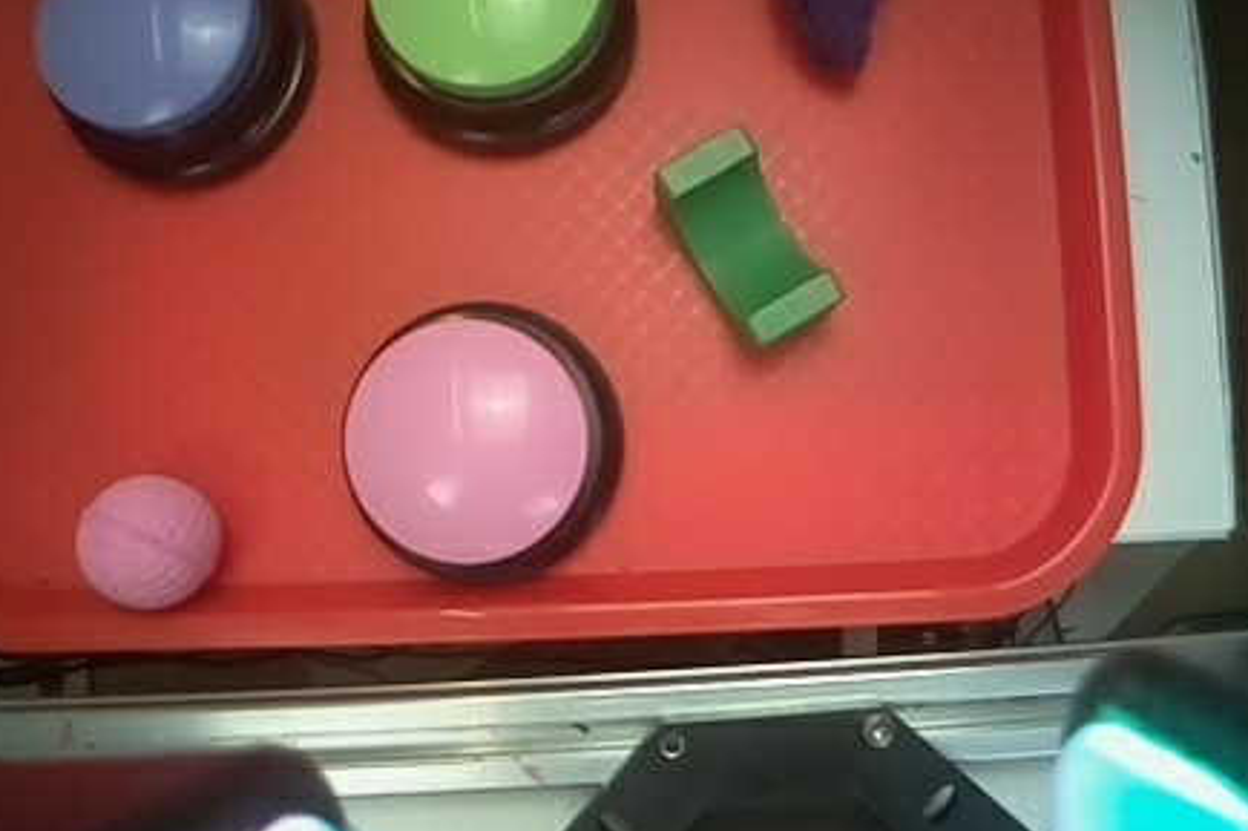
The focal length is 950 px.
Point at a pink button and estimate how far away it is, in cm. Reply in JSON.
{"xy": [475, 438], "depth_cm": 27.5}
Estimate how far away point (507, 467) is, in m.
0.28
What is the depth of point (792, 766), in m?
0.27
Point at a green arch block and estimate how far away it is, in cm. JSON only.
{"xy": [746, 242], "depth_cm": 29.7}
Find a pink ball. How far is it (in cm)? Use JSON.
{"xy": [145, 542], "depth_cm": 27.5}
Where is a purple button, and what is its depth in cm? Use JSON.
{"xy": [145, 21], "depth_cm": 28.4}
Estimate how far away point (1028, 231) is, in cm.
31.3
